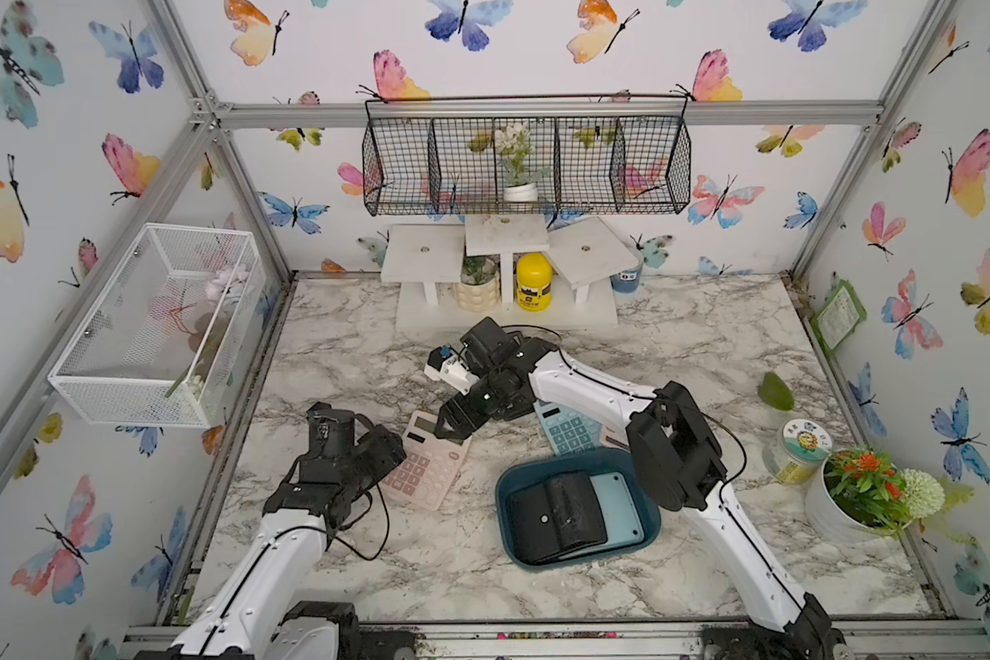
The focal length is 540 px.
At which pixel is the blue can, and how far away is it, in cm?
(627, 281), 116.8 cm
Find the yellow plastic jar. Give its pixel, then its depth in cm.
(534, 272), 107.2 cm
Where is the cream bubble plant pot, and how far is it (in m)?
(478, 289), 1.100 m
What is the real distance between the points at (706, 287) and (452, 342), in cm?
58.3
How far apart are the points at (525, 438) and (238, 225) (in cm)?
71.4
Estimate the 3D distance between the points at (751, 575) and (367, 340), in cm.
80.5
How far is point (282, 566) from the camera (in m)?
0.516
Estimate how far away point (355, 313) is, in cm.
116.9
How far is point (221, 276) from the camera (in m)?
0.768
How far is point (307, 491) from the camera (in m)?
0.617
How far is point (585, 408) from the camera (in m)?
0.688
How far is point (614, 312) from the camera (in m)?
1.149
